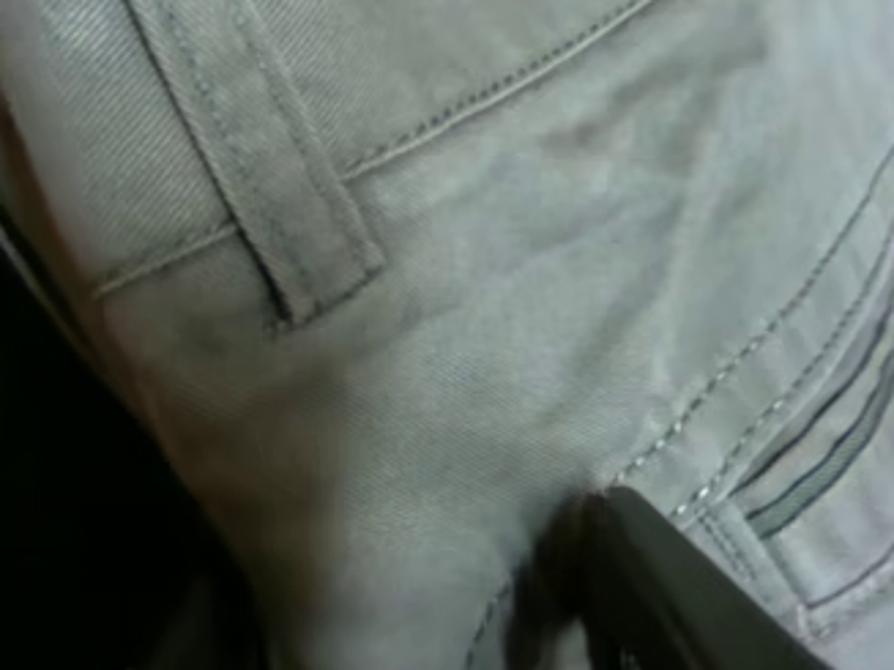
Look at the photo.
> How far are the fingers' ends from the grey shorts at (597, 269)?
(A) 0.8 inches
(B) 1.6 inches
B
